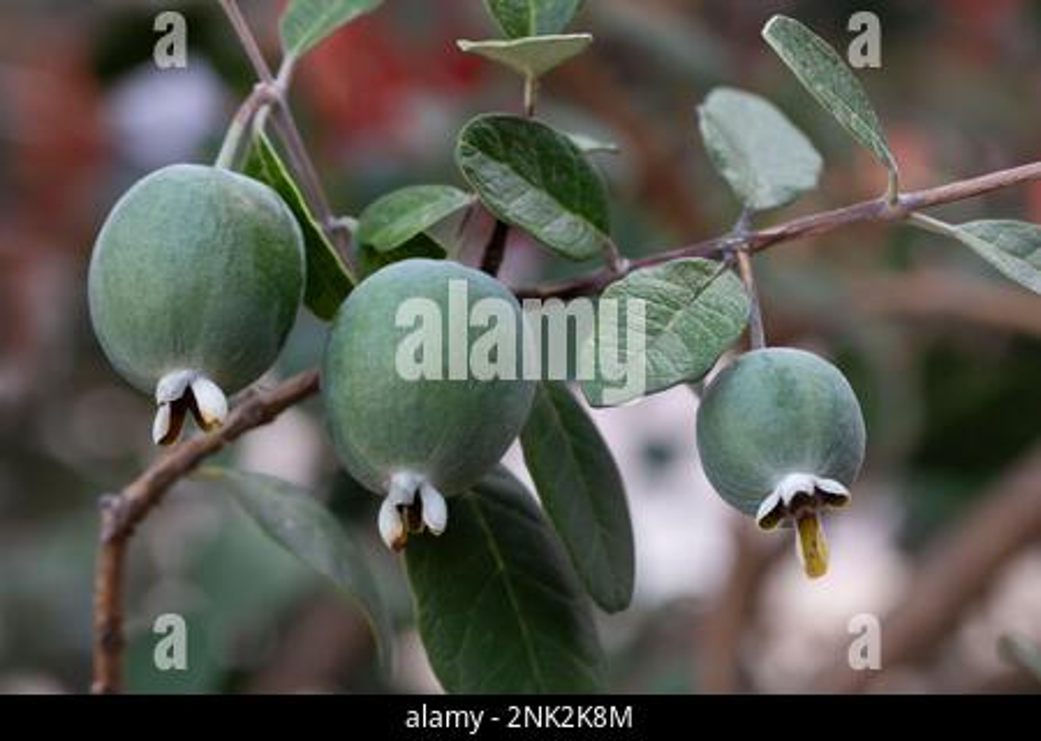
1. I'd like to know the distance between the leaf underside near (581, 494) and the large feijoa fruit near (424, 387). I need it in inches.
Roughly 3.6 in.
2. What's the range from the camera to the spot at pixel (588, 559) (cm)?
Roughly 57.9 cm.
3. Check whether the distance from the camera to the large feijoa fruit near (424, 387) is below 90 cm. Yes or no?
Yes.
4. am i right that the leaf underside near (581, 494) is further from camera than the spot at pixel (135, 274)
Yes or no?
Yes.
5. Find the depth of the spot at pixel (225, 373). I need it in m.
Roughly 0.510 m.
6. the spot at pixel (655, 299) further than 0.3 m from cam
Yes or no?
Yes.
